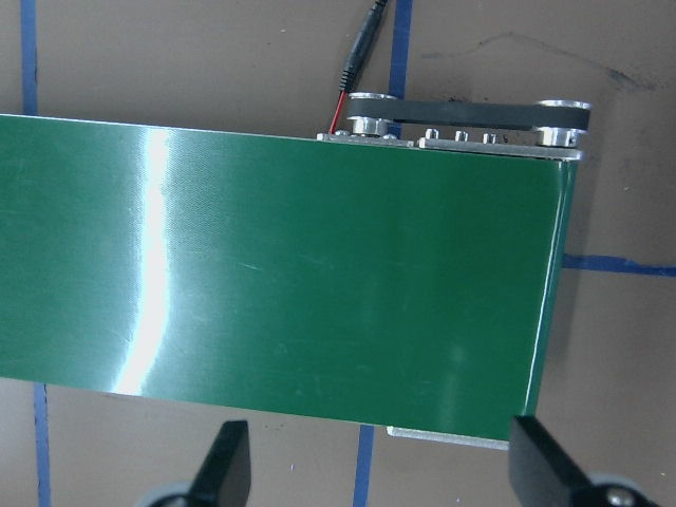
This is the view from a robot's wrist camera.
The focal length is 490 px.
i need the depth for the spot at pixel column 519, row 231 244 mm
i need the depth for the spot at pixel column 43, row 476 375 mm
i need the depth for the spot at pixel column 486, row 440 263 mm
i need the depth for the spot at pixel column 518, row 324 252 mm
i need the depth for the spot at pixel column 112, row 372 275 mm
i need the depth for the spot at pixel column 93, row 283 270 mm
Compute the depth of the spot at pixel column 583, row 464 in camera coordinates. 337 mm
